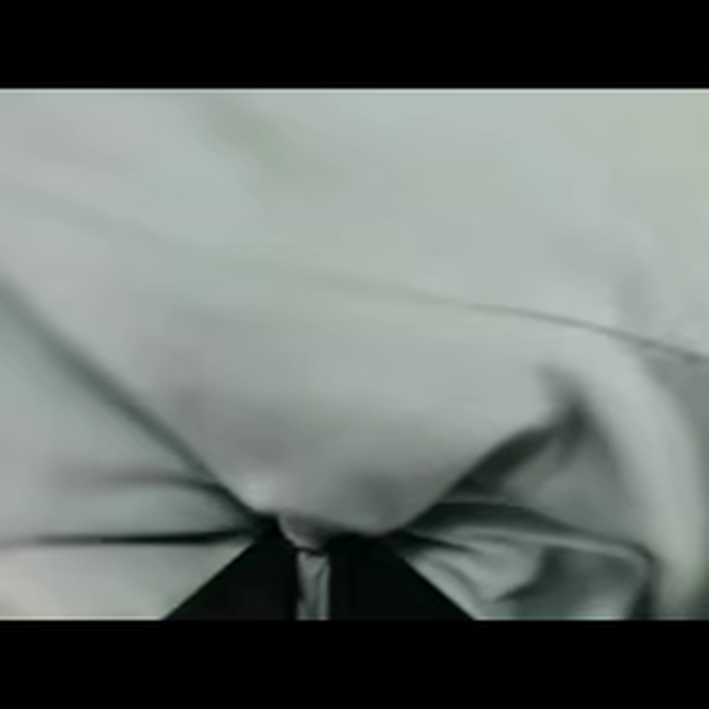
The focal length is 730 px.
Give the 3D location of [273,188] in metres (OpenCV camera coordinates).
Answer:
(-0.009, -0.053, 0.185)

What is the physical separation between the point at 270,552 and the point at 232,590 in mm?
23

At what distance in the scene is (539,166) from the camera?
0.182m

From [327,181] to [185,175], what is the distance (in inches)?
1.45

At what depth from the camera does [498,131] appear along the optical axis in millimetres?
180

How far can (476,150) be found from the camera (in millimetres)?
181

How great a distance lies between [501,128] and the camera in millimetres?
180

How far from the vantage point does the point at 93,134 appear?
0.601ft

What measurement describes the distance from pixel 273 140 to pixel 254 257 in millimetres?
29

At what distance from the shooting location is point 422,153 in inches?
7.15

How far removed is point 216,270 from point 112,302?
2.9 centimetres

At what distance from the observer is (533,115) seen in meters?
0.179

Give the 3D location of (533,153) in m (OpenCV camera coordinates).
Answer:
(0.056, -0.060, 0.181)

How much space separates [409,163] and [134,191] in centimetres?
7.1

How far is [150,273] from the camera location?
0.191 meters

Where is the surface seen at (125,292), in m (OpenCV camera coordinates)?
(-0.048, -0.027, 0.192)

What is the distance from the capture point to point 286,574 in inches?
6.08
